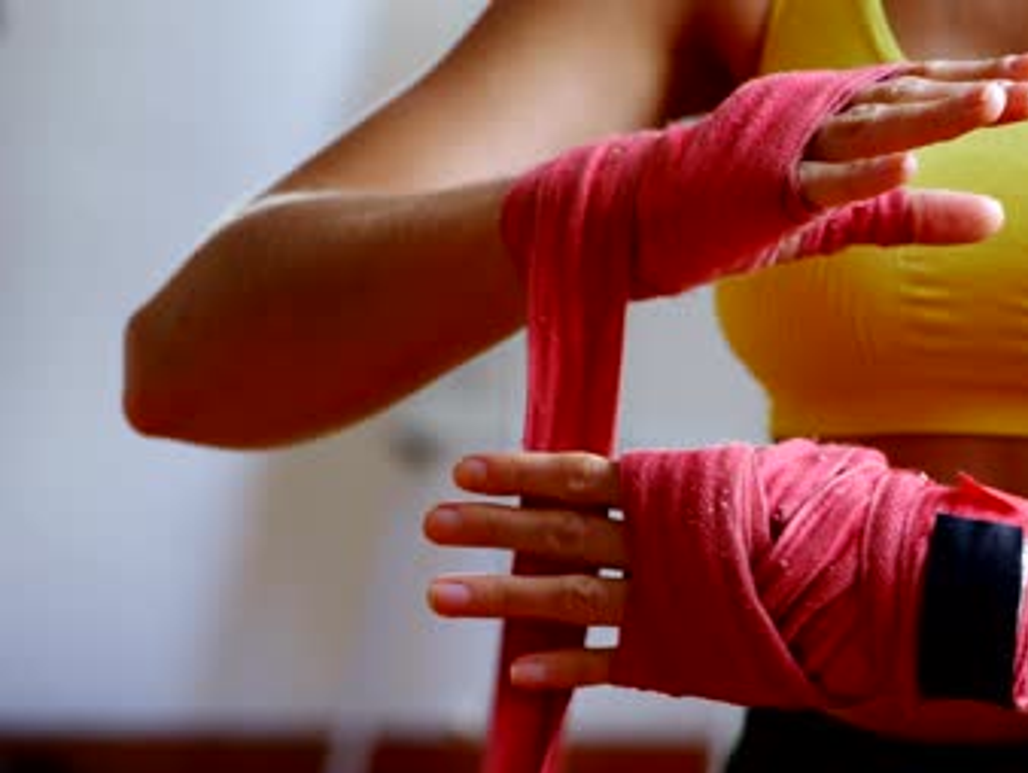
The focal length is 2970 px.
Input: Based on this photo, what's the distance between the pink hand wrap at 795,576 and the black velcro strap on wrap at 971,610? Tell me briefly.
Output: Close to 6.5 cm.
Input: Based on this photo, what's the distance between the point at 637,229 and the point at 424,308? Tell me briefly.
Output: Close to 13.5 cm.
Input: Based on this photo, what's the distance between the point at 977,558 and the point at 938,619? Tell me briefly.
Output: Close to 2.6 cm.
